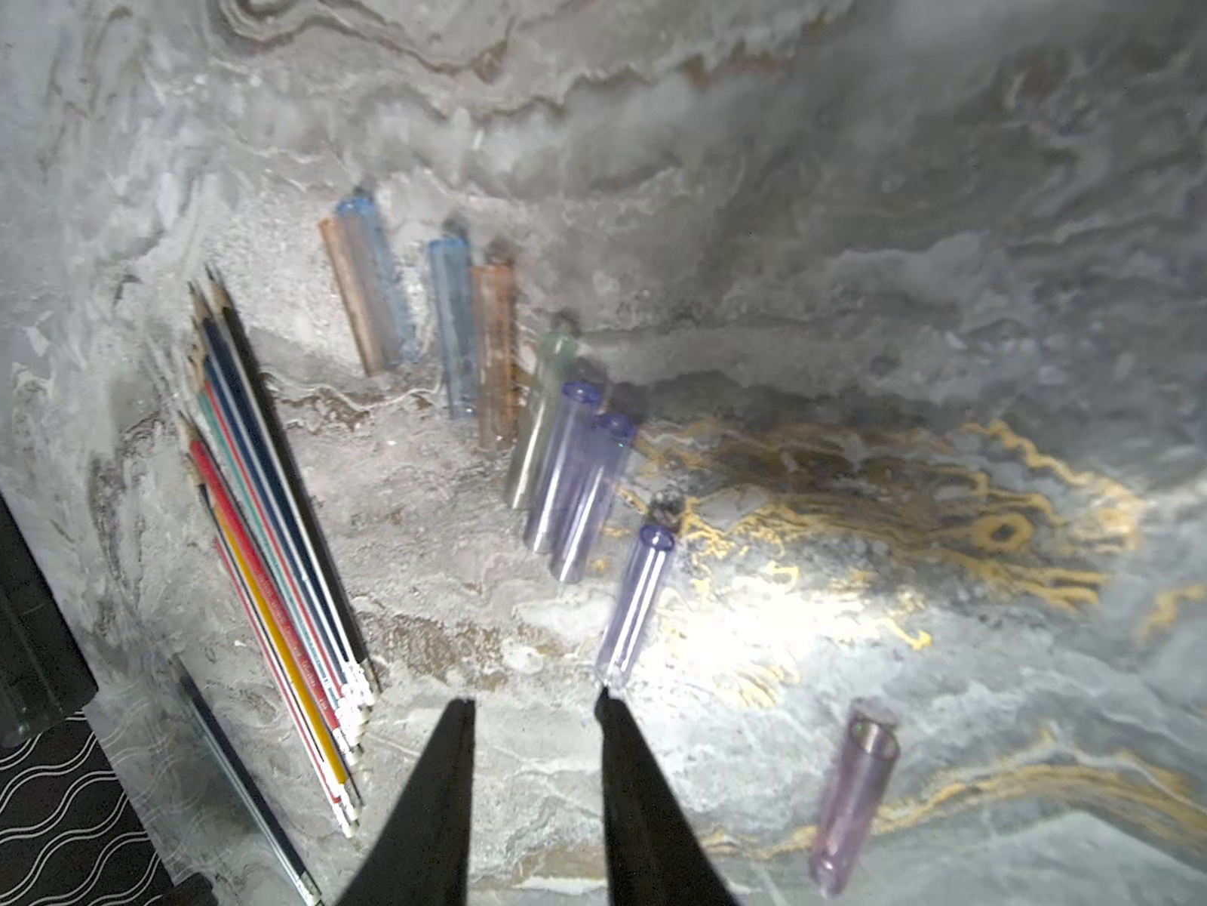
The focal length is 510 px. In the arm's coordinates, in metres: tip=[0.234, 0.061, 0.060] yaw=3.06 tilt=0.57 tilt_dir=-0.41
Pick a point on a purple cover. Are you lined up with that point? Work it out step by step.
Purple cover: at (634, 605)
Where the gripper would land: (649, 590)
Offset right in the image ≈ -0.004 m
Offset up in the image ≈ -0.005 m
Image right, in the arm's axes = (cos(yaw), sin(yaw)) = (cos(3.06), sin(3.06)) = (-0.997, 0.082)
Image up, in the arm's axes = (-sin(yaw), cos(yaw)) = (-0.082, -0.997)
Move = offset right · image right + offset up · image up = -0.004 · (-0.997, 0.082) + (-0.005) · (-0.082, -0.997) = (0.004, 0.005) m
Target = tip + move = (0.234, 0.061) + (0.004, 0.005) = (0.238, 0.066) m
Distance to move = √(0.004² + 0.005²) = 0.006 m
Lined up (within 0.02 m)? 0.006 < 0.02, so yes
